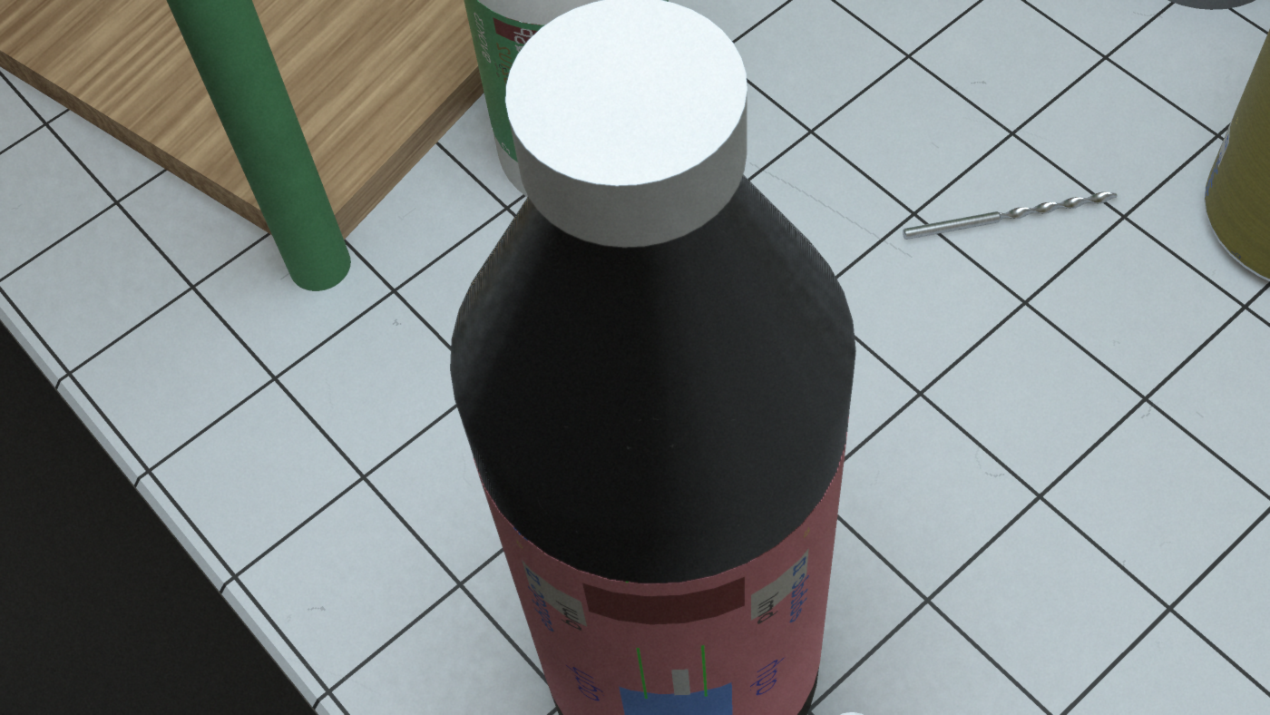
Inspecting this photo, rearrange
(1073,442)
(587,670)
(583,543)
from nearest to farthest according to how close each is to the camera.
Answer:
(583,543)
(587,670)
(1073,442)

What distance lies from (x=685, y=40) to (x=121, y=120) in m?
0.296

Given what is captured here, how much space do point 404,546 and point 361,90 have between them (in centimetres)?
13.9

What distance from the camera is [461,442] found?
405 mm

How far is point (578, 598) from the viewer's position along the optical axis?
0.264 meters

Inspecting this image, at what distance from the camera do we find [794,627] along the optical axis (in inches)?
11.57

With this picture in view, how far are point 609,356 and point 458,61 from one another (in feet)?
0.844

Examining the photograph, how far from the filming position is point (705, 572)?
249 mm

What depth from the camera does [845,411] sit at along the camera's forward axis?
244 millimetres

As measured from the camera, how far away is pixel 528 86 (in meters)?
0.197

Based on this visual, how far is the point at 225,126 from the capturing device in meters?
0.374

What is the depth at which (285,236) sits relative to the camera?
1.342 ft

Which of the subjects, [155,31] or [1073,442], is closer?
[1073,442]

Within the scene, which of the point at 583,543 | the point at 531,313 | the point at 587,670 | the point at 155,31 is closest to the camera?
the point at 531,313

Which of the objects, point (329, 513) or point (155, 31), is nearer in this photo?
point (329, 513)

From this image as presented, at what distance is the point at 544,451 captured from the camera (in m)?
0.230

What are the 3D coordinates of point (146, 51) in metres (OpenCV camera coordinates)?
(-0.143, -0.090, 0.463)

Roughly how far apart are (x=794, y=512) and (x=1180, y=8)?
28.4 cm

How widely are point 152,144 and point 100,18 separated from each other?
0.176 ft

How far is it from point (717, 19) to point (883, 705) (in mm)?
214

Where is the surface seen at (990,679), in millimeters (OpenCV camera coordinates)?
(82, 74, 365)

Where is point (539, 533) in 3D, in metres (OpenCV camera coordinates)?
(-0.015, 0.028, 0.248)

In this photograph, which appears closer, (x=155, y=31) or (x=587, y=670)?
(x=587, y=670)
